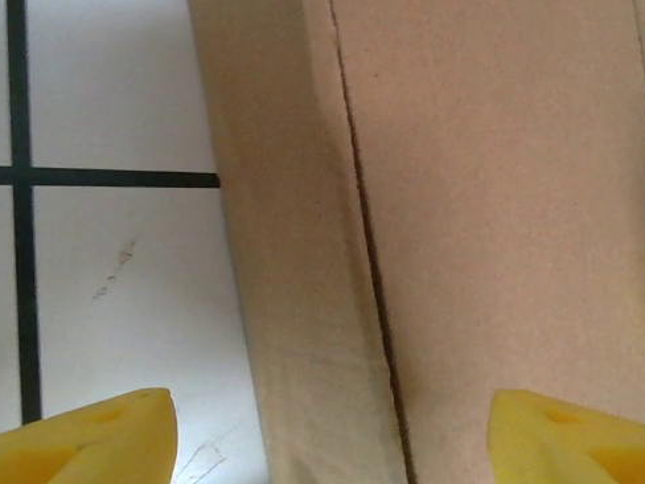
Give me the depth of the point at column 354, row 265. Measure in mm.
About 95 mm from the camera.
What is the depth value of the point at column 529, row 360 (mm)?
That's 125 mm.
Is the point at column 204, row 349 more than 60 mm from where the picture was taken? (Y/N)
Y
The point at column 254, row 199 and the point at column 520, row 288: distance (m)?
Around 0.067 m, point to point.
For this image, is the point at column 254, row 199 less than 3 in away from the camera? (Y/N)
N
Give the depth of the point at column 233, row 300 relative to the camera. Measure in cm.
The depth is 13.7 cm.
